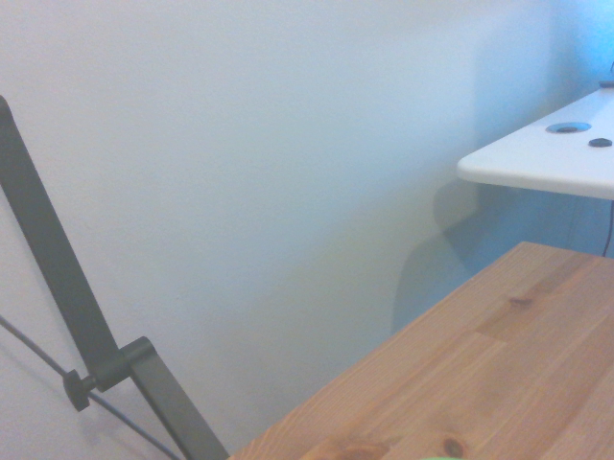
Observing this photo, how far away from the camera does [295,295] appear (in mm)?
748

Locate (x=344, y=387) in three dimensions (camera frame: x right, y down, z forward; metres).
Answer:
(0.032, 0.119, 0.457)

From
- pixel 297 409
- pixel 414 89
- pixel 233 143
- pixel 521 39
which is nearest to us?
pixel 297 409

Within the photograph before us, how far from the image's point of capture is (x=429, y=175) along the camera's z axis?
887mm

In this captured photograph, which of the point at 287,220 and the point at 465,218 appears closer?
the point at 287,220

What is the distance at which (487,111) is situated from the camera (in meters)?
0.96

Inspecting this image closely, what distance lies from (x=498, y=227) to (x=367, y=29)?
49.3 cm

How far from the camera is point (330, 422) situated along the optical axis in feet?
1.39

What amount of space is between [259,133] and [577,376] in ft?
1.31

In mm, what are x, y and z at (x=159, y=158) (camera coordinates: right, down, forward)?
(-143, -78, 579)

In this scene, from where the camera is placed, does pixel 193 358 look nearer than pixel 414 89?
Yes

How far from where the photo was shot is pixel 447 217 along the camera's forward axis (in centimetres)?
94.5

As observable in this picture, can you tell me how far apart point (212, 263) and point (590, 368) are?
38.7 centimetres

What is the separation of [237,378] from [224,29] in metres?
0.40

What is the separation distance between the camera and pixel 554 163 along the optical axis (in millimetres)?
762

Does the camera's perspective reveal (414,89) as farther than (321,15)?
Yes

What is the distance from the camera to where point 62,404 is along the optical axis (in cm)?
56.7

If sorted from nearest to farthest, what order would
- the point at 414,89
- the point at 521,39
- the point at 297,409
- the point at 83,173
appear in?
the point at 297,409
the point at 83,173
the point at 414,89
the point at 521,39

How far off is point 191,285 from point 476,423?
1.134 feet

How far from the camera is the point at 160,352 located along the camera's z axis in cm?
62.7

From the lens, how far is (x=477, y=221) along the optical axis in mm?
1008

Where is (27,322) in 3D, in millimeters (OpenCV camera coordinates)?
(-253, 79, 537)

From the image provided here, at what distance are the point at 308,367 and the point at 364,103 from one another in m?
0.36
